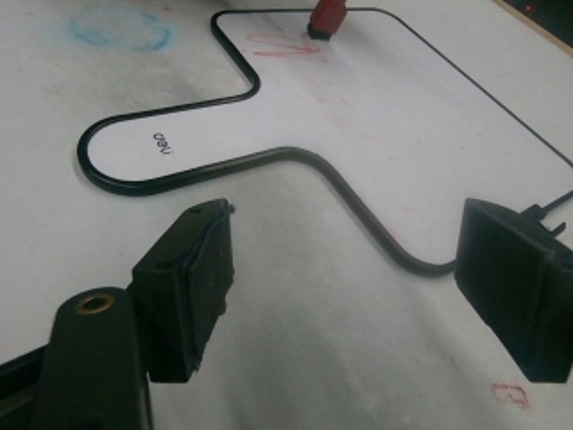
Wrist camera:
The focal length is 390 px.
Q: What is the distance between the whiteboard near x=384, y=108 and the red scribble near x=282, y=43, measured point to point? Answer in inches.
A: roughly 2.9 in
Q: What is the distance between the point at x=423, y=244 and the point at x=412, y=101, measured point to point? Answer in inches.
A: roughly 4.3 in
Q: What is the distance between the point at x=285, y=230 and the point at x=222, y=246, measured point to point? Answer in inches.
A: roughly 2.4 in
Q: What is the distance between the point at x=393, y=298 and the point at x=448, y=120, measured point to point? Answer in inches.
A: roughly 5.2 in
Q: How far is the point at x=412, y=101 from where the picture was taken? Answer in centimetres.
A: Looks like 22.9 cm.
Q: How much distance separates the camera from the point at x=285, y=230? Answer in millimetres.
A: That's 154 mm.
